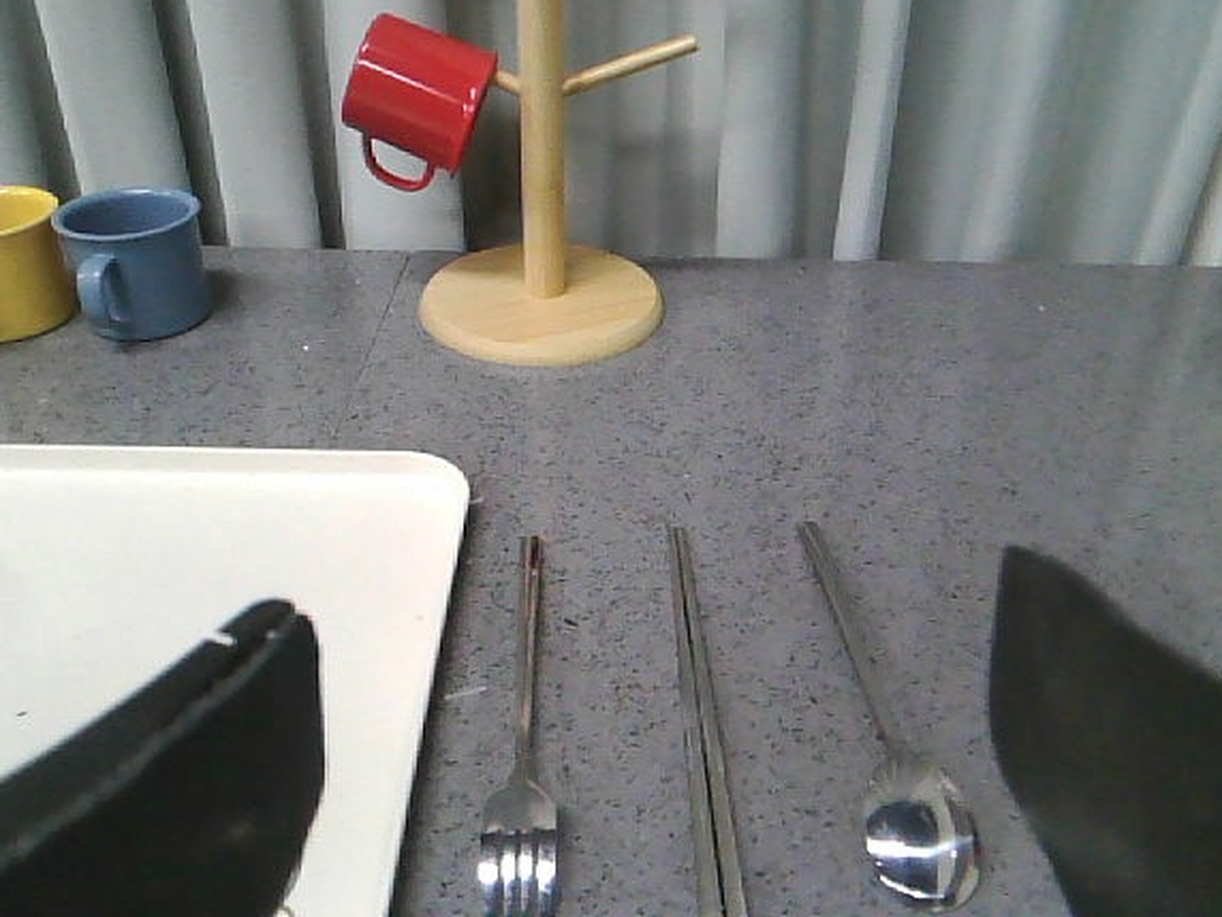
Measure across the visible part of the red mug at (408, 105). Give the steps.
Real span ≈ 6.9 cm
Edges: (348, 83), (470, 129)
Span in pixels = √((470 - 348)² + (129 - 83)²) = 130 px
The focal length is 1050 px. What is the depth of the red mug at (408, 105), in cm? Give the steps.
Distance = focal length · real span / span in pixels = 1050 · 6.9 / 130 = 55.7 cm
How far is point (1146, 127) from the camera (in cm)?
70.5
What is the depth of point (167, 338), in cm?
60.6
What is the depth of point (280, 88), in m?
0.68
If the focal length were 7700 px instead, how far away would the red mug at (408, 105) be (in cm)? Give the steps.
Distance = focal length · real span / span in pixels = 7700 · 6.9 / 130 = 408.7 cm
